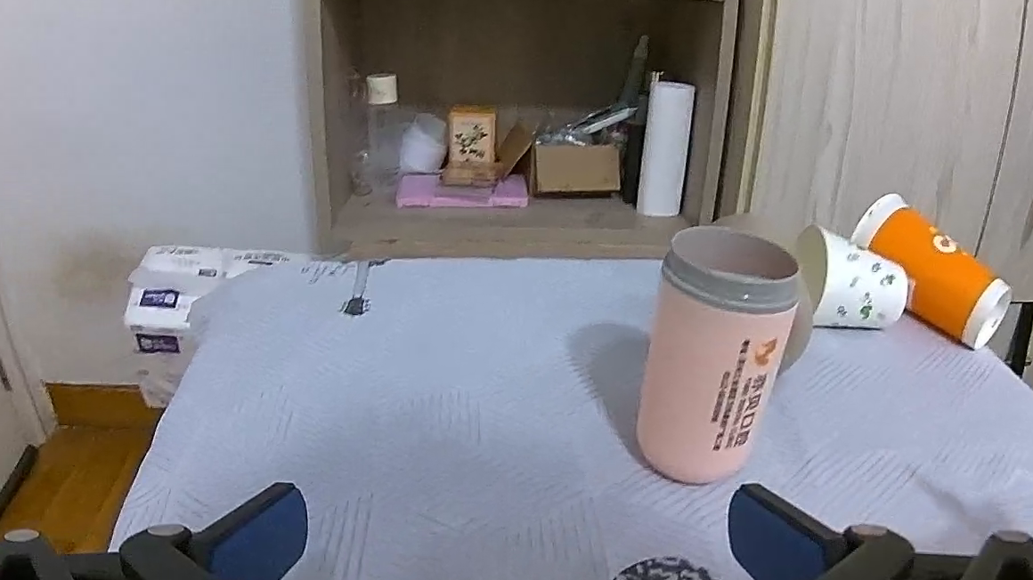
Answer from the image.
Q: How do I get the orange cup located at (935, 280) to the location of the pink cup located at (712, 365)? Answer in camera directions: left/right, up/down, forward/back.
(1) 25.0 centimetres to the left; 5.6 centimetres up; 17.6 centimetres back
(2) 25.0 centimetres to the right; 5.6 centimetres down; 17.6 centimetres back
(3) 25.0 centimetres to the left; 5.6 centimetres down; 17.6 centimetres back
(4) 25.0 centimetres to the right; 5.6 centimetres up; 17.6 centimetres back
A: 3
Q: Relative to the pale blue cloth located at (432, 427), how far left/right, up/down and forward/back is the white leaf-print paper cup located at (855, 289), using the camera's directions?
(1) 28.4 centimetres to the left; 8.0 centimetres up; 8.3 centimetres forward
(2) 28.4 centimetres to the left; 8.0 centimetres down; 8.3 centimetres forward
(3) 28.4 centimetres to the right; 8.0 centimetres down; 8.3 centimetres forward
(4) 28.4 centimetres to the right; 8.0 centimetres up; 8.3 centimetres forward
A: 4
